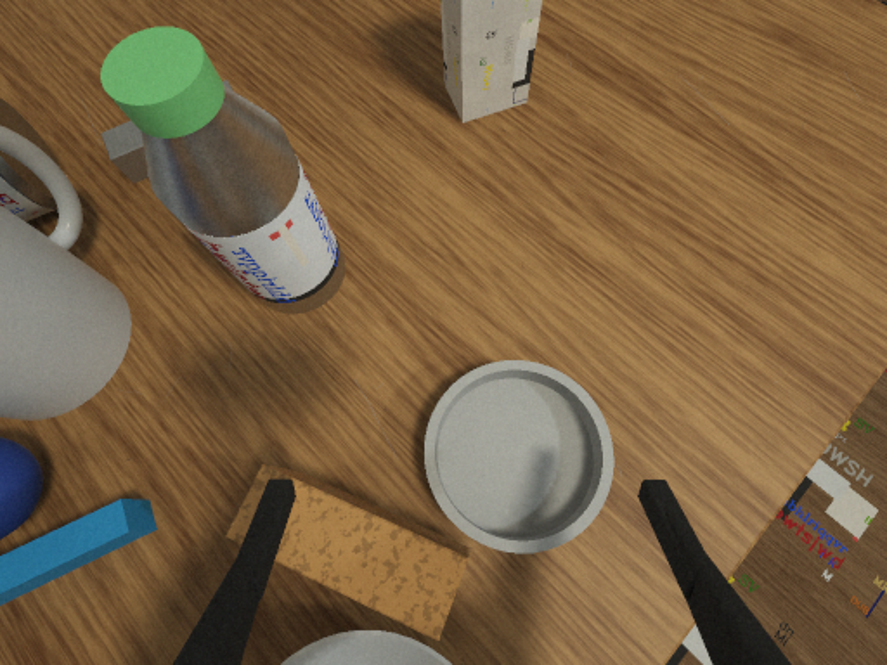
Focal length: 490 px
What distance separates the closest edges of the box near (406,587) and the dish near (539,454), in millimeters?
5 mm

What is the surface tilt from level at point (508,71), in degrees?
90 degrees

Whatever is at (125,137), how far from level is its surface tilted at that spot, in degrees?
0 degrees

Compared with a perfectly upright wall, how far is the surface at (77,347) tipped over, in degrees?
2 degrees

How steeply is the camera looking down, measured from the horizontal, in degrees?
70 degrees

